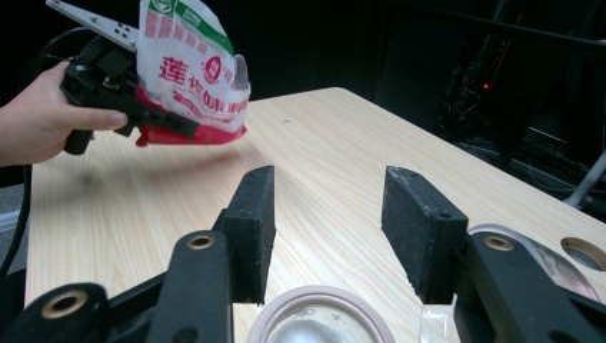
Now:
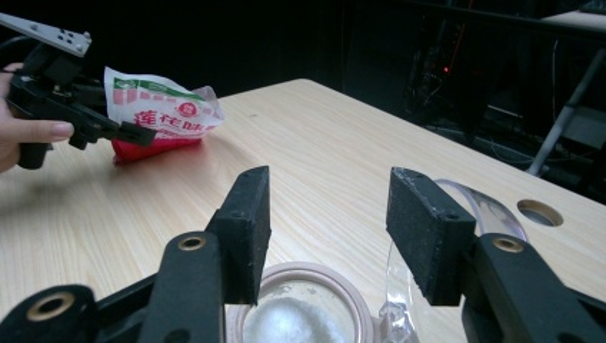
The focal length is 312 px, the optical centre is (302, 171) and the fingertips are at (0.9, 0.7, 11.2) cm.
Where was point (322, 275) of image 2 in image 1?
[347, 302]
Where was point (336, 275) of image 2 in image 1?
[363, 304]
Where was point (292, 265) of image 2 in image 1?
[318, 289]
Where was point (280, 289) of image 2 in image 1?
[304, 311]
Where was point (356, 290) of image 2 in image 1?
[380, 318]
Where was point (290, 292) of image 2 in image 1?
[314, 315]
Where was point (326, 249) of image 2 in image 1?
[351, 268]
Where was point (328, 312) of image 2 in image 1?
[350, 339]
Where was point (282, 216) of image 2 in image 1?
[308, 229]
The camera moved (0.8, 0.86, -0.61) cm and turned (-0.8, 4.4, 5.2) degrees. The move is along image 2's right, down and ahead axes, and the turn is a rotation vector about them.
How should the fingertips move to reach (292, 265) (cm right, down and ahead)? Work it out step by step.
Match in image 1: (318, 289)
Lens distortion: small
Corrected for the turn = (318, 289) rotated by (0.8, -4.4, -5.2) degrees = (304, 283)
Shift in y = 283 − 265 = 18 px
Pixels from centre = 283 − 171 = 112 px
Depth = (focal length × move down − pixels from centre × move ahead) / shift = (312 × 0.86 − 112 × (-0.61)) / 18 = (268.32 − (-68.32)) / 18 = 336.64 / 18 = 18.7 cm
Right of the camera = (x − centre x) × depth / focal length = (292 − 302) × 18.7 / 312 = -0.6 cm
Down from the camera = (y − centre y) × depth / focal length = (265 − 171) × 18.7 / 312 = 5.6 cm
Offset = (right, down, depth) − fingertips = (-0.6, 5.6, 18.7) − (0.9, 0.7, 11.2) = (-1.5, 4.9, 7.5) cm
Would the fingertips close on that exact spot? no
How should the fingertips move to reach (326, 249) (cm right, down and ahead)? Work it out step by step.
Match in image 1: (351, 268)
Lens distortion: small
Corrected for the turn = (351, 268) rotated by (0.8, -4.4, -5.2) degrees = (335, 259)
Shift in y = 259 − 249 = 10 px
Pixels from centre = 259 − 171 = 88 px
Depth = (focal length × move down − pixels from centre × move ahead) / shift = (312 × 0.86 − 88 × (-0.61)) / 10 = (268.32 − (-53.68)) / 10 = 322 / 10 = 32.2 cm
Right of the camera = (x − centre x) × depth / focal length = (326 − 302) × 32.2 / 312 = 2.5 cm
Down from the camera = (y − centre y) × depth / focal length = (249 − 171) × 32.2 / 312 = 8.1 cm
Offset = (right, down, depth) − fingertips = (2.5, 8.1, 32.2) − (0.9, 0.7, 11.2) = (1.6, 7.4, 21.0) cm
Would the fingertips close on that exact spot? no
